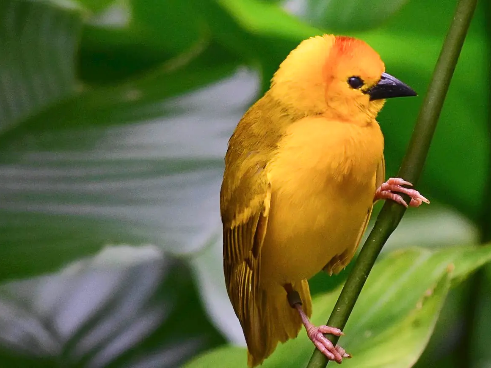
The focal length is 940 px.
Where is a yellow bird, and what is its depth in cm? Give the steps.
Position in the image: (303, 186)
Edge pixels: (252, 366), (345, 37)
Size in the image = √((345 - 252)² + (366 - 37)²) = 342 px
Real size ≈ 12.3 cm
Distance = focal length × real size / size in the image = 940 × 12.3 / 342 = 33.8 cm
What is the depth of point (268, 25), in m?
0.423
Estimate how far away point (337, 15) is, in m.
0.419
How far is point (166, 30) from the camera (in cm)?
47.3
